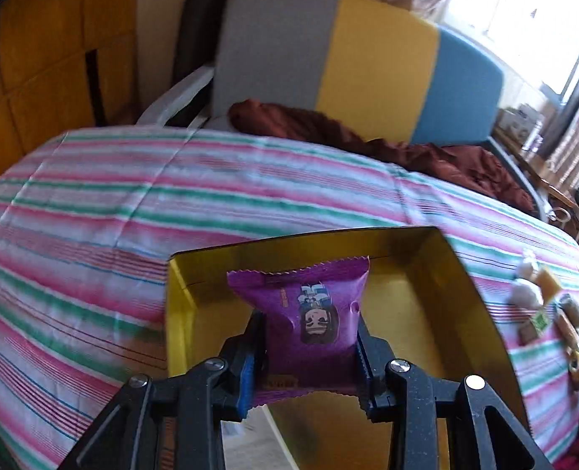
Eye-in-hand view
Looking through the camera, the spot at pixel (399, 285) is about 10.2 inches away.
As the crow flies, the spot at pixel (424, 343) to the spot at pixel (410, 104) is 34.0 inches.
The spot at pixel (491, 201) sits 17.0 inches from the camera.
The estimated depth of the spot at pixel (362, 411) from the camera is 6.8 inches.
